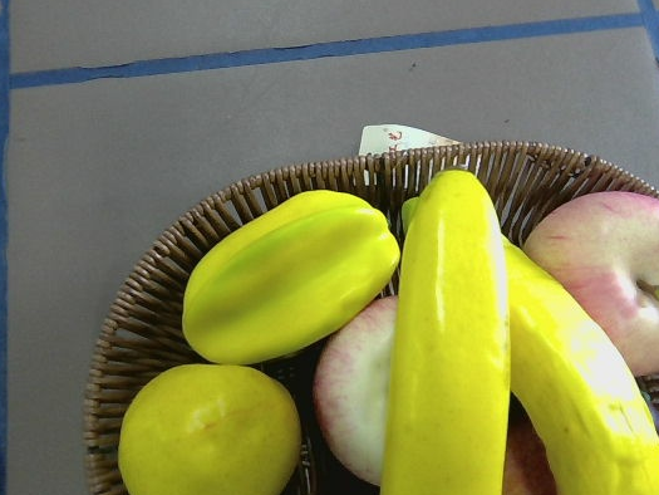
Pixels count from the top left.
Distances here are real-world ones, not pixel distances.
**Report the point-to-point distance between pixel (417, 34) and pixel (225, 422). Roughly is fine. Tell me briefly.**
263 millimetres or so.

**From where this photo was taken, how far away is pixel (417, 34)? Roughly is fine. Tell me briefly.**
Approximately 360 millimetres.

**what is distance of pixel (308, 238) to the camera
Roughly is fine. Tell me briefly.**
Estimated at 244 millimetres.

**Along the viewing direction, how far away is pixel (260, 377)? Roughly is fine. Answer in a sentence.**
I'd estimate 232 millimetres.

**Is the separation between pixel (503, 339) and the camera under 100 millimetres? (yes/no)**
no

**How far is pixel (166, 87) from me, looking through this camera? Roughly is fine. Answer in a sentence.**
The depth is 339 millimetres.

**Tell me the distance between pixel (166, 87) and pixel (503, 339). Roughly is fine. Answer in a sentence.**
I get 243 millimetres.

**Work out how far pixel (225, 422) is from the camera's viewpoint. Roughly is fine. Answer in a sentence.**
That's 211 millimetres.

